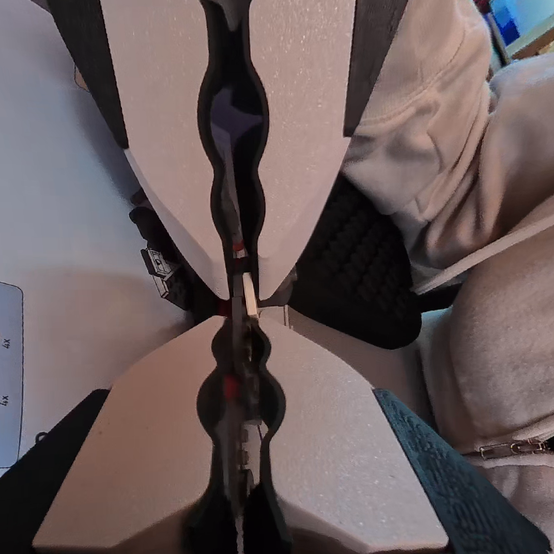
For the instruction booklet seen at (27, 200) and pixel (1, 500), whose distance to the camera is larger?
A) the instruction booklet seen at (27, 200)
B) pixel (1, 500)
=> A
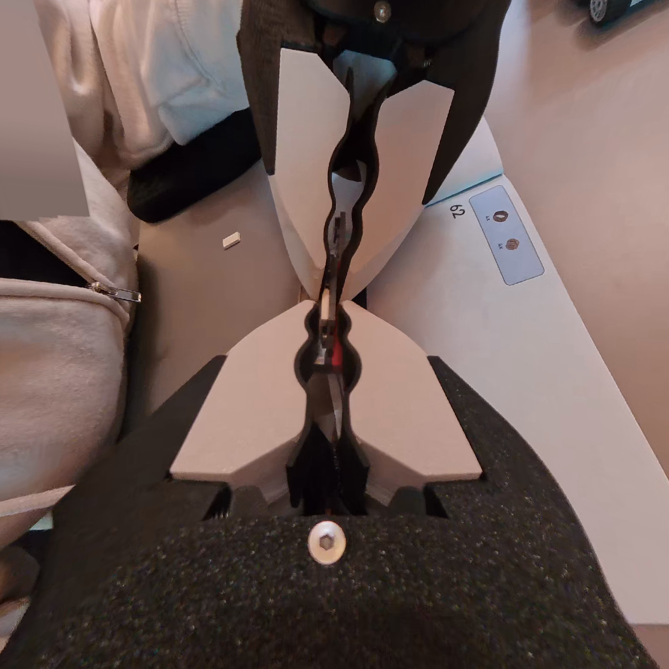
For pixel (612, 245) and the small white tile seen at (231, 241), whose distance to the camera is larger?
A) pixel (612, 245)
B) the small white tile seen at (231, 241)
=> B
